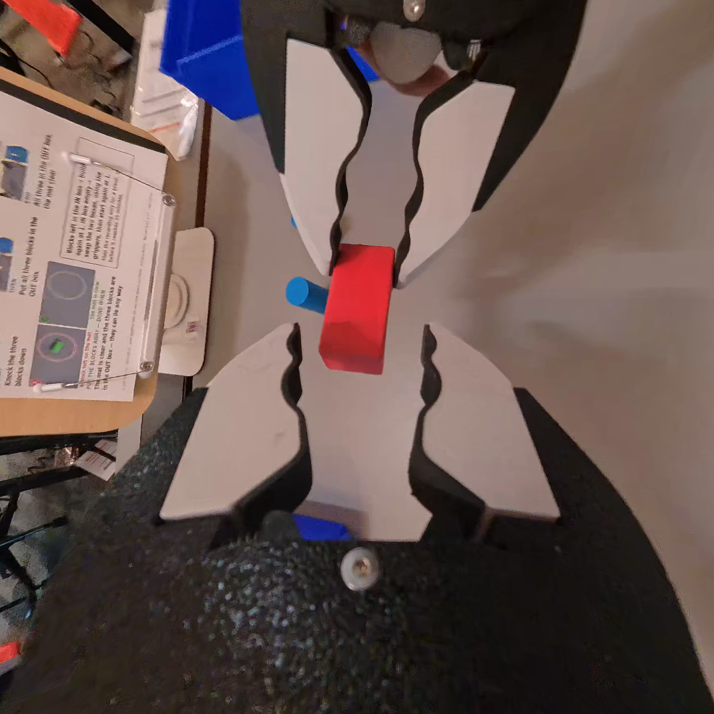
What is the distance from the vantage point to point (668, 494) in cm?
24.0

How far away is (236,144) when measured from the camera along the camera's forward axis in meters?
0.467

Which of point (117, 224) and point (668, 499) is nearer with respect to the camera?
point (668, 499)

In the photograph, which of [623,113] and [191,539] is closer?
[191,539]

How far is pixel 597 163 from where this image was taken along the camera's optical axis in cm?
26.9

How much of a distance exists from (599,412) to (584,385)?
0.024 meters

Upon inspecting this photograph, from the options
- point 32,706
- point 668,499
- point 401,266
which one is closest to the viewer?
point 32,706

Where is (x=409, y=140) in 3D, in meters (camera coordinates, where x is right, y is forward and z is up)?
(0.059, 0.347, 0.242)

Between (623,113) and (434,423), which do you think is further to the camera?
(623,113)

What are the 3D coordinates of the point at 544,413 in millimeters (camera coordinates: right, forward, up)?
(49, 82, -15)

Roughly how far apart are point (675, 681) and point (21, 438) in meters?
1.921

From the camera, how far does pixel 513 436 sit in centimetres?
7.5

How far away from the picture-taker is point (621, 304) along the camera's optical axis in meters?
0.258

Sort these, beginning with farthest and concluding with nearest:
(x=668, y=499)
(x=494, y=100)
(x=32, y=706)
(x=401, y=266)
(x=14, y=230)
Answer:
(x=14, y=230), (x=668, y=499), (x=401, y=266), (x=494, y=100), (x=32, y=706)

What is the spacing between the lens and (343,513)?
0.363 m

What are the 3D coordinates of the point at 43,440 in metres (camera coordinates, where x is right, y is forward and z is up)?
(-1.378, 1.426, -0.367)

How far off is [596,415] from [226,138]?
589 millimetres

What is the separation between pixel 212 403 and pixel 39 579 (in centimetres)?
313.7

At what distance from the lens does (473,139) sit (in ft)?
0.354

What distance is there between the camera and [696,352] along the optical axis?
23.6 cm

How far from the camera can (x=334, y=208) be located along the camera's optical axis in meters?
0.132

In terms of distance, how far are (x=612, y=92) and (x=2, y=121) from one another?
0.552 m

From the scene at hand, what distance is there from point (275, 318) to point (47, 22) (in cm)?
343.9
